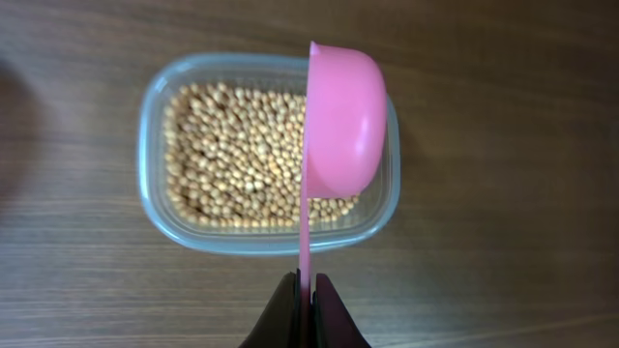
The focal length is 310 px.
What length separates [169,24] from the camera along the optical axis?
249mm

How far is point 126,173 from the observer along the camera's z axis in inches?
9.21

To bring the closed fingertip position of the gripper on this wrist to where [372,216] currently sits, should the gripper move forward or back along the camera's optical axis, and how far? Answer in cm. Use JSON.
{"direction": "forward", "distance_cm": 11.5}

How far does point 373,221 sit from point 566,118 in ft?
1.009

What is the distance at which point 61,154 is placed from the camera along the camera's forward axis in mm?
224

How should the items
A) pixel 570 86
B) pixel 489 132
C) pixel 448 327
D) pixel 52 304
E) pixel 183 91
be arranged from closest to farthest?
pixel 183 91 → pixel 52 304 → pixel 448 327 → pixel 489 132 → pixel 570 86

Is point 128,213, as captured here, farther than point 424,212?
No

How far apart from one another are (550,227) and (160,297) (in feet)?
1.283

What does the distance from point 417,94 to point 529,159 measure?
15.0cm

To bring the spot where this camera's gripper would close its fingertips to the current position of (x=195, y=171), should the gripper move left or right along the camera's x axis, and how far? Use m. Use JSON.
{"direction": "left", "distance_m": 0.070}

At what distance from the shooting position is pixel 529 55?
34.6cm

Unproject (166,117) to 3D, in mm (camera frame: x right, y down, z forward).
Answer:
(-81, -33, 181)

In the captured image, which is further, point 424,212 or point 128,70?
point 424,212

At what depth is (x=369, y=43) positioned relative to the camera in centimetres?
29.4

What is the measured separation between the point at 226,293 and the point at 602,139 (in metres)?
0.449

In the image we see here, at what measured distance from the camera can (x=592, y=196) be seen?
1.168ft

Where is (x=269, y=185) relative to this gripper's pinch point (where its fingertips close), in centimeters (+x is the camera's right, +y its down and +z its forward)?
(-2.6, -2.7, 12.8)

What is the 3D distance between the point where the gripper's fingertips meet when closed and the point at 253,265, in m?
0.169

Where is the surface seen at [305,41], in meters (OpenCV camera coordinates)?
(-0.001, -0.118, 0.278)

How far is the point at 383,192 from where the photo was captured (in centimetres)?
21.3

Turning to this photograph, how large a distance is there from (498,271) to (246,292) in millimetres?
252

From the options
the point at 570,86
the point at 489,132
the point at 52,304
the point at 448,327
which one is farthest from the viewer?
the point at 570,86

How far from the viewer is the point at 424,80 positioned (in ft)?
1.008

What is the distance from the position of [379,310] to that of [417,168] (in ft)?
0.443

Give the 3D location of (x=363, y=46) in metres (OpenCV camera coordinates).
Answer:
(0.053, -0.119, 0.292)

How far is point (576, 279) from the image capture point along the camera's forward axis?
34.2 cm

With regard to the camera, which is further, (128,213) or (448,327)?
(448,327)
